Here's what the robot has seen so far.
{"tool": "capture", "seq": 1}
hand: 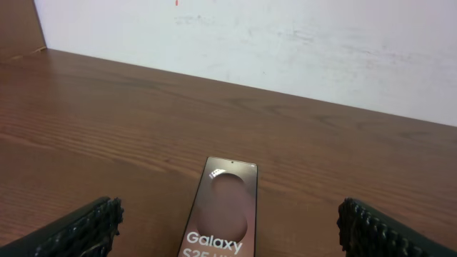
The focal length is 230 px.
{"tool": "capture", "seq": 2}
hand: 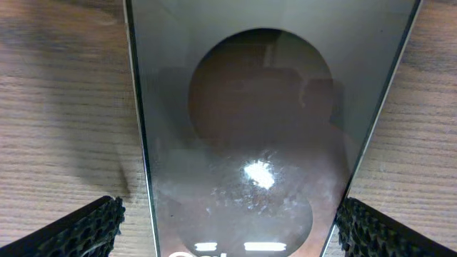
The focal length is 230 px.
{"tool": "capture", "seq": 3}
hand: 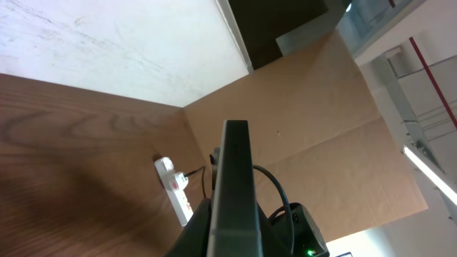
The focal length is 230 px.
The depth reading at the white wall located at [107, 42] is 41.1 cm.
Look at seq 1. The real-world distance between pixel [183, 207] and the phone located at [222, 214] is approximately 4.8 cm.
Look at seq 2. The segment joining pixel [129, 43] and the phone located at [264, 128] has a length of 5.4 cm.
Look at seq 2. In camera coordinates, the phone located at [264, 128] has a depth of 8.7 cm.
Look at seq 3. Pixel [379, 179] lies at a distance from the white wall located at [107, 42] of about 103.6 cm.
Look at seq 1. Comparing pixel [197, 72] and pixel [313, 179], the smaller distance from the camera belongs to pixel [313, 179].
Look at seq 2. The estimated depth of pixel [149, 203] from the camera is 10.3 cm.
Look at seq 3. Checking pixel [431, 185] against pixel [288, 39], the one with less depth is pixel [288, 39].
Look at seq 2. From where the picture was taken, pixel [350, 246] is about 9.1 cm away.
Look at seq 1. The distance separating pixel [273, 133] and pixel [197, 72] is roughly 28.7 cm.
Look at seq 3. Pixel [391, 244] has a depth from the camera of 299.8 cm.
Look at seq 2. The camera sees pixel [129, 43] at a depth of 7.4 cm.
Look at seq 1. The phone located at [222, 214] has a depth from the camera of 26.6 cm.
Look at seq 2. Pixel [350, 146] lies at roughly 9.1 cm from the camera.
